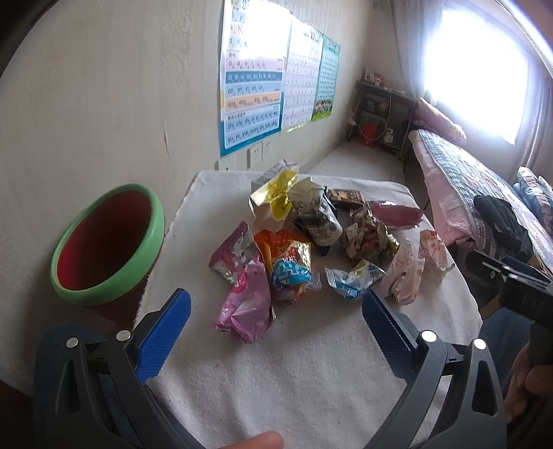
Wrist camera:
**For a two-finger grasp, how wide is the pink foil wrapper at <246, 312> (centimeters)? Don't use digits.**
five centimetres

**the depth at the pink foil wrapper at <246, 312> (centimeters)? Don't use digits.**
twenty centimetres

